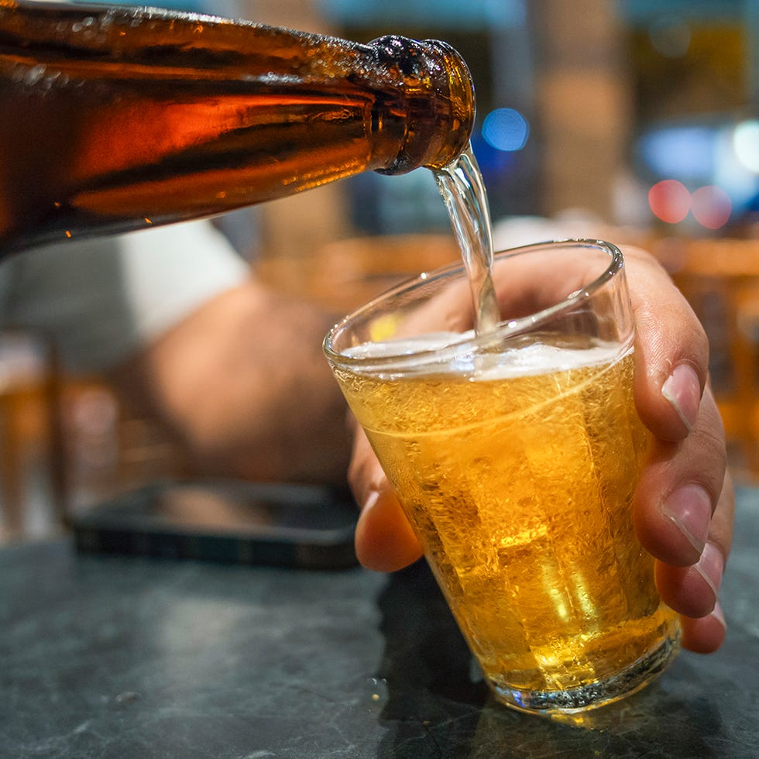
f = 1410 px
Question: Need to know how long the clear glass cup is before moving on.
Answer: 107 mm

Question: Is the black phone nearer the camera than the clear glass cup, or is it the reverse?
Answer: the clear glass cup

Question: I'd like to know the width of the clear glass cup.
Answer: 60 mm

